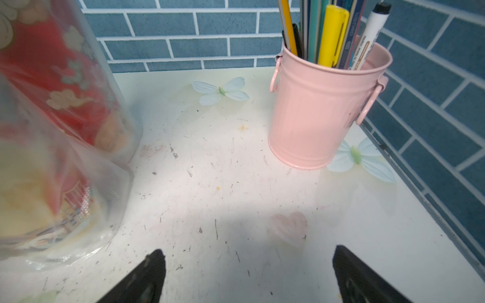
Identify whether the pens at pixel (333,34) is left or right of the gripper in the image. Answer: Right.
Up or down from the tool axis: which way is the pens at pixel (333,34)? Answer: Up.
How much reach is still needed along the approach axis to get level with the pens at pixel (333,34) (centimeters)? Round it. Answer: 9cm.
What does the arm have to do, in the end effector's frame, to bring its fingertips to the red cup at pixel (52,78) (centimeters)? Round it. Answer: 15cm to the left; 8cm up; 8cm forward.
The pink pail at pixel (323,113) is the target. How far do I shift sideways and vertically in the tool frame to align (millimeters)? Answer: 72mm to the right; 51mm up.
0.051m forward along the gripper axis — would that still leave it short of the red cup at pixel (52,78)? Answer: Yep.
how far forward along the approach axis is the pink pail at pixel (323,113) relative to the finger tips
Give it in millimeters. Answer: 98mm.
